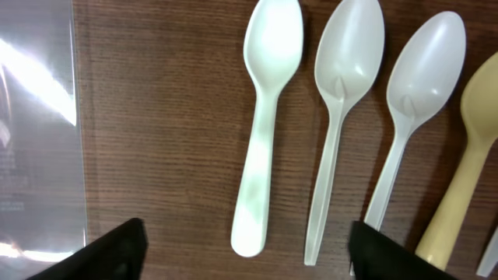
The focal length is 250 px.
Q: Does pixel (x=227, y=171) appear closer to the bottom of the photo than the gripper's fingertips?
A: no
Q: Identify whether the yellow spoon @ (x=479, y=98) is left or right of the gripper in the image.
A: right
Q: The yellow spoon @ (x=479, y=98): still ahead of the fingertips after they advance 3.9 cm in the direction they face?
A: yes
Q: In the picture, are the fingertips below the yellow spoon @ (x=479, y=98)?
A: yes
